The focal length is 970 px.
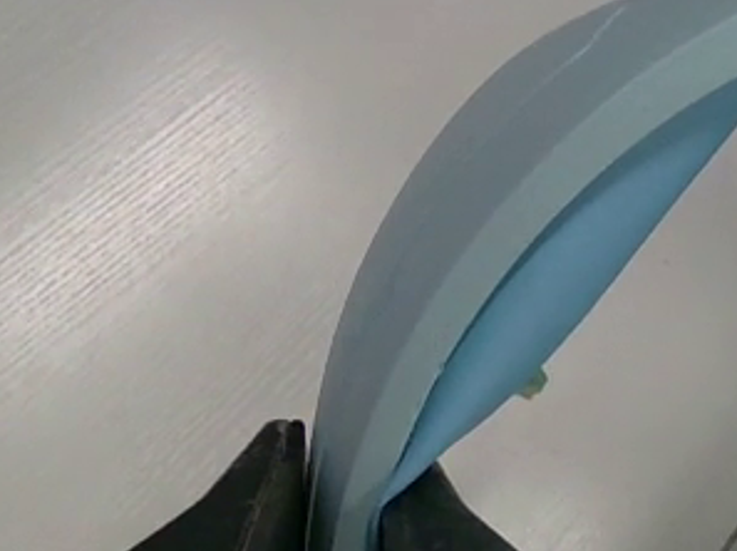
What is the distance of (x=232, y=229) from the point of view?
438mm

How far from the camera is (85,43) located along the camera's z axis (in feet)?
1.458

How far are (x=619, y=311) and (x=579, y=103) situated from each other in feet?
1.295

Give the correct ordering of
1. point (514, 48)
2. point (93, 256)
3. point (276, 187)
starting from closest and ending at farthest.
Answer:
1. point (93, 256)
2. point (276, 187)
3. point (514, 48)

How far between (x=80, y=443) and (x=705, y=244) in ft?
1.078

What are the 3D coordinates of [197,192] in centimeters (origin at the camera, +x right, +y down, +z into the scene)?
(-7.6, -3.7, 43.8)

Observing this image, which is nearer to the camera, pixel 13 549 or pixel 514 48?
pixel 13 549

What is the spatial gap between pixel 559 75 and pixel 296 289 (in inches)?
13.21

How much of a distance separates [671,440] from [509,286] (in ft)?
1.284

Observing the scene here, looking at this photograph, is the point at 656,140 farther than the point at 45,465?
No

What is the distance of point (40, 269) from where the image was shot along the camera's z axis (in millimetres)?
408

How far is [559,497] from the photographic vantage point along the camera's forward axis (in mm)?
444

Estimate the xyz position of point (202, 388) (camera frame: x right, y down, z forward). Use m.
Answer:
(-0.071, 0.048, 0.413)

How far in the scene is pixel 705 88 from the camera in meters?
0.104

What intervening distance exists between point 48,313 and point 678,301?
0.306 m

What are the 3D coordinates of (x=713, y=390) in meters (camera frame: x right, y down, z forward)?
(0.174, 0.058, 0.485)

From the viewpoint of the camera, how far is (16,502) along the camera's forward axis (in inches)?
14.88

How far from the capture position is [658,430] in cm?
46.9

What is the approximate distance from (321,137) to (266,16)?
0.066 m

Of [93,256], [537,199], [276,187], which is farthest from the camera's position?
[276,187]

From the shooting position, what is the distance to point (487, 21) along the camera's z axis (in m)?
0.512

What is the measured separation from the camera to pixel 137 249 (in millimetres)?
423

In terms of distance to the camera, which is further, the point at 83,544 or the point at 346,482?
the point at 83,544
